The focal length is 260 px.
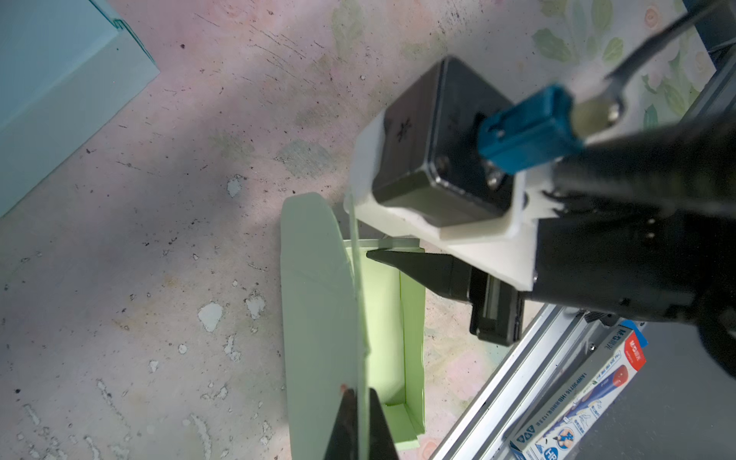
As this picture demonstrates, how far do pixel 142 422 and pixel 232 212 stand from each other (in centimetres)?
17.2

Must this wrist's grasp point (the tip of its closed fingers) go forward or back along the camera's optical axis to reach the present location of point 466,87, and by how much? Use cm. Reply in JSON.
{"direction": "back", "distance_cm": 1.9}

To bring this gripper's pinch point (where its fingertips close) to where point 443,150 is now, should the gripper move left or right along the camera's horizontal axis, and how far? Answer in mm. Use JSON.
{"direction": "right", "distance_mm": 24}

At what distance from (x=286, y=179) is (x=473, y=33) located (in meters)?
0.234

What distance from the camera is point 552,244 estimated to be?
11.6 cm

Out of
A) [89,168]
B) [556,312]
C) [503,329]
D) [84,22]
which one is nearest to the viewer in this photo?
[503,329]

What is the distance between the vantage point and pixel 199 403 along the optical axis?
21.5cm

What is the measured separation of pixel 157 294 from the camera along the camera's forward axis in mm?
206

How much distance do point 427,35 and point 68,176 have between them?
1.051 ft

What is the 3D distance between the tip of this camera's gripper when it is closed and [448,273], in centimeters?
8.1

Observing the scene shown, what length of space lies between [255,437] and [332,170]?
23.0 cm

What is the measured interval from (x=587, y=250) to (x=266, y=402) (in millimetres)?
247

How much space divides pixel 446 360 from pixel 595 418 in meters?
0.190

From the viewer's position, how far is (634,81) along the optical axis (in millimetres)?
309

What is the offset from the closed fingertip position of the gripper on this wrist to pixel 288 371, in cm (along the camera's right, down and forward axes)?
(-5.6, 4.1, 11.8)

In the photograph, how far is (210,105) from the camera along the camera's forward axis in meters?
0.209

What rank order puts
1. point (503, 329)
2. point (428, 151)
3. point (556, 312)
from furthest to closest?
point (556, 312)
point (503, 329)
point (428, 151)

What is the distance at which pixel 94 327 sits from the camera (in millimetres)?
197

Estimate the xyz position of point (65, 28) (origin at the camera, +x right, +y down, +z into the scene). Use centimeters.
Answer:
(-17.2, -12.4, 15.3)

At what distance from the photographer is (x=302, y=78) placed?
8.85 inches

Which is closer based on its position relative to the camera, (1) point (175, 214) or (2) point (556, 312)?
(1) point (175, 214)

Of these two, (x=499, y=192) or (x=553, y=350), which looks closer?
(x=499, y=192)

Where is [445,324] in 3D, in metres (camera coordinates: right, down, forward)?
(0.090, 0.071, 0.265)

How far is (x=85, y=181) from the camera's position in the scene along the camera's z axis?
19.3cm

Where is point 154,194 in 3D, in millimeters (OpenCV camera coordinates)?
(-160, -42, 203)

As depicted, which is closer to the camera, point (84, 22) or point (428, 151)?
point (428, 151)

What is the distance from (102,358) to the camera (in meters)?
0.199
